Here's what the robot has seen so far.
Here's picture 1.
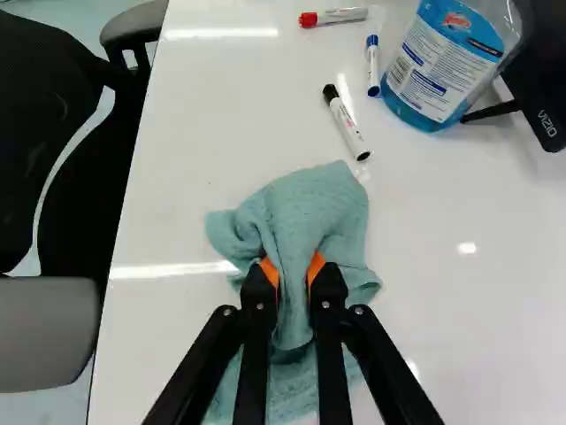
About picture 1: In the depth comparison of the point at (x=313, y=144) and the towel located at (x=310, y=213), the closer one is the towel located at (x=310, y=213).
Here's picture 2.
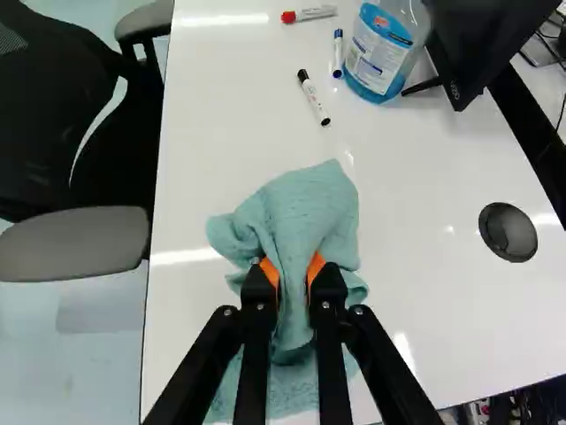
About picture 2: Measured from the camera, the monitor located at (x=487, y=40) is 25.8 cm away.
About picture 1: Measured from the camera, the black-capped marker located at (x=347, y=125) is 26.3 cm away.
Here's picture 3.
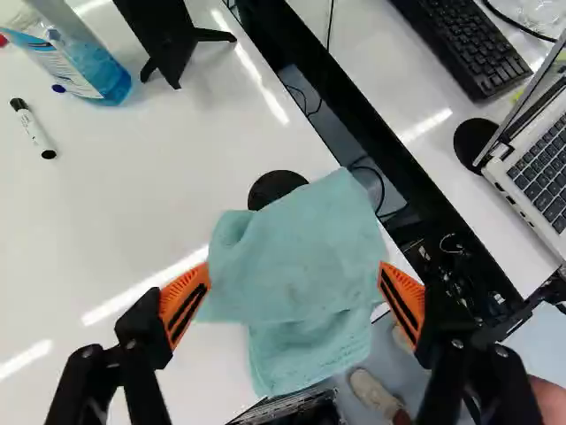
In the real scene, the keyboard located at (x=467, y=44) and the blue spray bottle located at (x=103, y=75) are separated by 50.6 cm, point to point.
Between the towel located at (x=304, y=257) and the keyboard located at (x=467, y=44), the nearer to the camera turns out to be the towel.
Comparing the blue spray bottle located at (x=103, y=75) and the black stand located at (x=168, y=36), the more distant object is the blue spray bottle.
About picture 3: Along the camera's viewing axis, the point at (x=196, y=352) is 24.8 cm out.
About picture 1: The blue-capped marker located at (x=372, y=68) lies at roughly 29.7 cm from the camera.
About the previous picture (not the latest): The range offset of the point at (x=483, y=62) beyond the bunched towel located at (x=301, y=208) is 13.0 cm.
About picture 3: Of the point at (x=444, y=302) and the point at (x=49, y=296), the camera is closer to the point at (x=444, y=302).
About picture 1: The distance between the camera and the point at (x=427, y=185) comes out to 24.6 cm.
